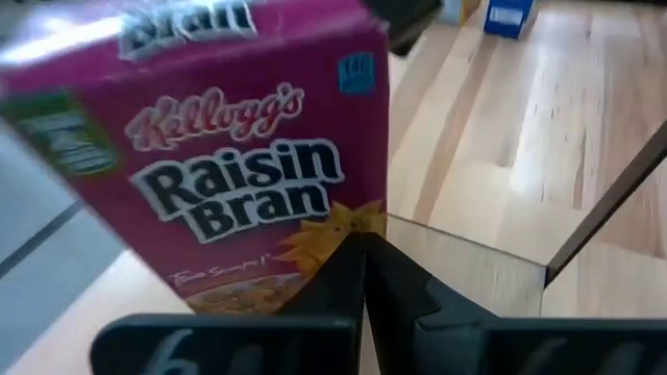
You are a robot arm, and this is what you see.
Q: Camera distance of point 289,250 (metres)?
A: Estimated at 0.105 metres.
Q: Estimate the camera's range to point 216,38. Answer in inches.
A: That's 2.5 inches.
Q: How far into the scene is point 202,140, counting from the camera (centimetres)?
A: It's roughly 7.3 centimetres from the lens.
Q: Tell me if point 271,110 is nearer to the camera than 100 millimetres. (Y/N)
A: Y
